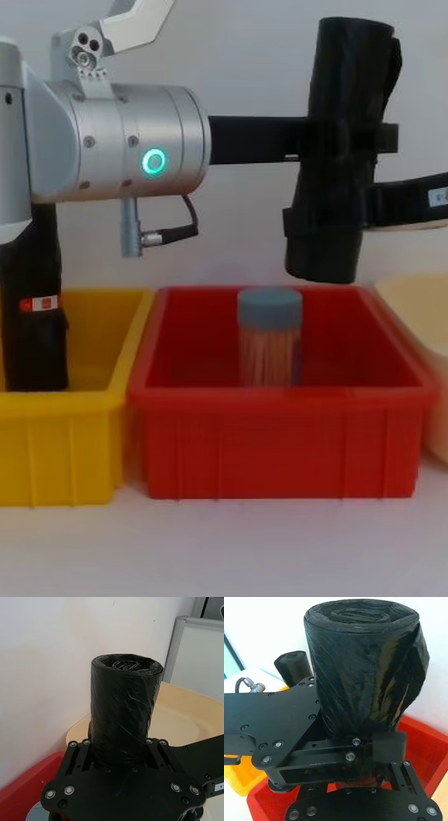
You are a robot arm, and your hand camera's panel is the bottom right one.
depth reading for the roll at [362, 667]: 3 inches.
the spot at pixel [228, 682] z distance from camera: 27 inches.
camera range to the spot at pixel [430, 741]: 10 inches.
